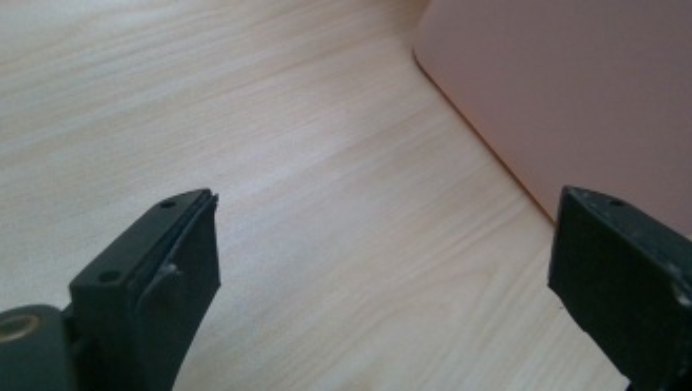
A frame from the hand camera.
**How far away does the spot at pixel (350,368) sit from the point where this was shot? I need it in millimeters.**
Somewhere near 149 millimeters.

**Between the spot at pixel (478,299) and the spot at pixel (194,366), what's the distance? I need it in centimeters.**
10.6 centimeters or so.

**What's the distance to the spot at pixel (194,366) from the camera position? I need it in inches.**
About 5.3 inches.

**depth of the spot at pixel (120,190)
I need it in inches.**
Maybe 5.8 inches.

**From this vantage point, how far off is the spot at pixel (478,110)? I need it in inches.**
Approximately 8.2 inches.

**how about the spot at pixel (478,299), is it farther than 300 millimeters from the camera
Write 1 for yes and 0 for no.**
0

